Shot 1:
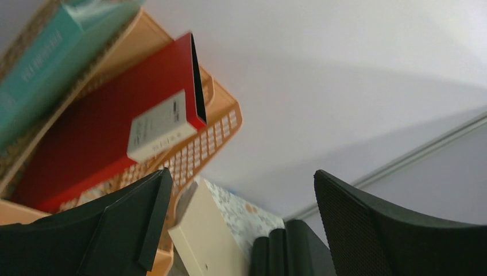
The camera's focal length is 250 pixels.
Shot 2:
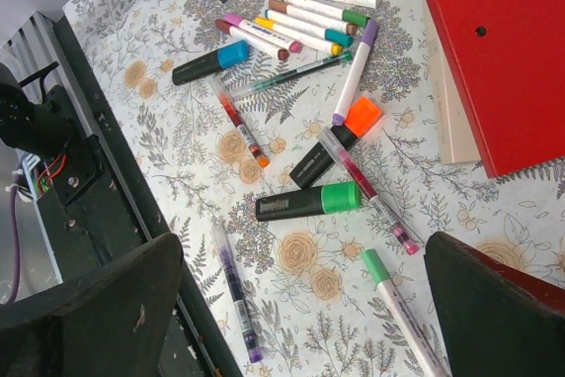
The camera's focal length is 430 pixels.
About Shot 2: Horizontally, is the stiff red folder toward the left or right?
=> right
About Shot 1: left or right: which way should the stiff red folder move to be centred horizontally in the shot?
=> right
